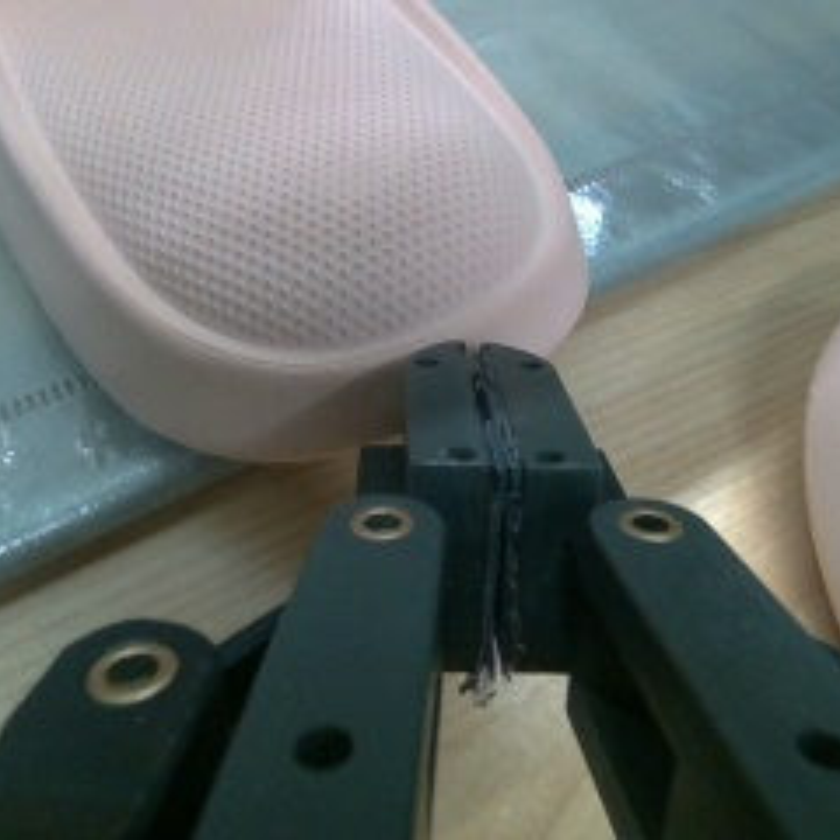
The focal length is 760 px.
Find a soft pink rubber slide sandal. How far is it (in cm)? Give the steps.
Position in the image: (267, 169)
Opposite edges: (1, 229), (572, 229)
Size in pixels = 572 - 1 = 571 px
True size ≈ 9.5 cm
Distance from the camera = focal length × true size / size in pixels = 760 × 9.5 / 571 = 12.6 cm
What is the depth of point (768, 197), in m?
0.178
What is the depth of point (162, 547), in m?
0.125
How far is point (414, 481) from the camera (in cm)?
8.0
